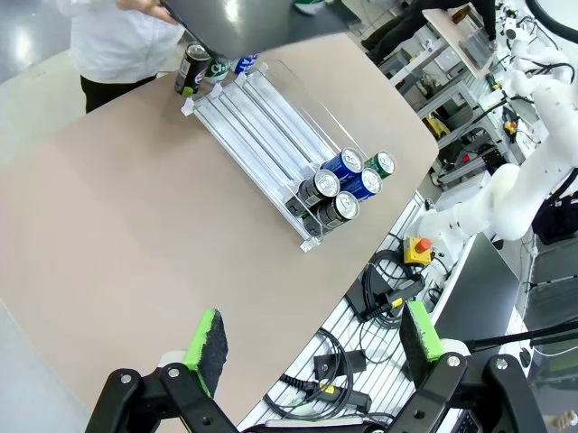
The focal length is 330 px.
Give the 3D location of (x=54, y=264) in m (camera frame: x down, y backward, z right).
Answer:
(0.069, -0.417, -0.367)

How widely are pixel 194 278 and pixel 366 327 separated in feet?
1.69

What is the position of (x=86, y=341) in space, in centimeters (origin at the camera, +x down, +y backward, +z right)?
(18.5, -40.8, -30.9)

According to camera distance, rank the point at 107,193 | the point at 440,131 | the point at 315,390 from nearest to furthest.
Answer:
the point at 107,193 → the point at 315,390 → the point at 440,131

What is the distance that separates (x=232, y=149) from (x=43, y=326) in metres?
0.47

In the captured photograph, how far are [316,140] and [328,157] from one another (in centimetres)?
4.9

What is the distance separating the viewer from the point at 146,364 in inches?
17.42

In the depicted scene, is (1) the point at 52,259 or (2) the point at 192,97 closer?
(1) the point at 52,259

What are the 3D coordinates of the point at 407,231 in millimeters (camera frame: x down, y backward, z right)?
(36, -1031, 392)

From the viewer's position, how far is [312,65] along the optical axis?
2.772 feet

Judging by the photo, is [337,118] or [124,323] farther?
[337,118]

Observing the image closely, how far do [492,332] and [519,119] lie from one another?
1950 mm

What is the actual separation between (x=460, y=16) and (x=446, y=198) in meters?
1.50

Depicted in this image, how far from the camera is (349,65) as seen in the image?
3.069 ft

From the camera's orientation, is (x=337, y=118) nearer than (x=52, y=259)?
No

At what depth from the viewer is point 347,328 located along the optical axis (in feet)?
2.65

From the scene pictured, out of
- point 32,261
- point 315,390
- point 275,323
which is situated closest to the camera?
point 32,261

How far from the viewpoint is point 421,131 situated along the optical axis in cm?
101.2

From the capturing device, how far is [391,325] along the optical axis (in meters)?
0.86

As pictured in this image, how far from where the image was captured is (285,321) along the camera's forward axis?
0.58m

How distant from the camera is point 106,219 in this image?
1.574 ft

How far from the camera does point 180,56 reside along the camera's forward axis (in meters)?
1.73

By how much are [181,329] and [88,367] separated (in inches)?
6.66
